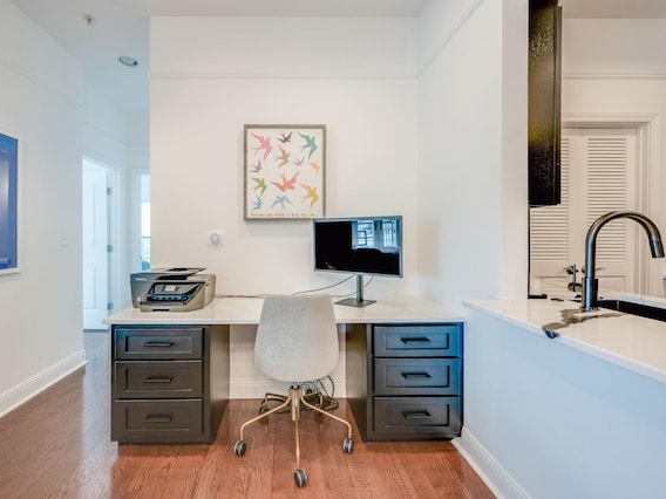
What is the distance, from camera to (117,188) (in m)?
4.40

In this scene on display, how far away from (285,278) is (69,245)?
81.2 inches

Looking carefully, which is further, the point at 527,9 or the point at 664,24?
the point at 664,24

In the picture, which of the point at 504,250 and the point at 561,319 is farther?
the point at 504,250

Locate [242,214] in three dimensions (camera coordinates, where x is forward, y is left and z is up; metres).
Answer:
(2.63, 0.69, 0.26)

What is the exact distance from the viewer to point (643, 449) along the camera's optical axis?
105cm

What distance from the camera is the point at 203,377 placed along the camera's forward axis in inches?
77.2

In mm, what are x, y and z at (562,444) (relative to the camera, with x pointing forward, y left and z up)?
(1335, -839, -718)

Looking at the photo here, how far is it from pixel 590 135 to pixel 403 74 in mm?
1441

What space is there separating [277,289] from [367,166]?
116 cm

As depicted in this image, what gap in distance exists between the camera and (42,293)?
108 inches

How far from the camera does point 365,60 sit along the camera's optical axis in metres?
2.67

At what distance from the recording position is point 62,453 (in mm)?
1901

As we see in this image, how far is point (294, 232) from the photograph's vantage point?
2.66 metres

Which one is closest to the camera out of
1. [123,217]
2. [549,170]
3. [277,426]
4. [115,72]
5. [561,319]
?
[561,319]

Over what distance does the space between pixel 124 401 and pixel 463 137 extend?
2394 mm

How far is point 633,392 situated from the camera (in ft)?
3.56

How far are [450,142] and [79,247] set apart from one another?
11.0ft

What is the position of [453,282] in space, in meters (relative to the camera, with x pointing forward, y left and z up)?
(2.15, -0.71, -0.20)

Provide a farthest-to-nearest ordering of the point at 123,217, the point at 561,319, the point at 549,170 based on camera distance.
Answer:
the point at 123,217, the point at 549,170, the point at 561,319

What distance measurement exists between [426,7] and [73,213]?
133 inches

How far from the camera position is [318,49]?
104 inches
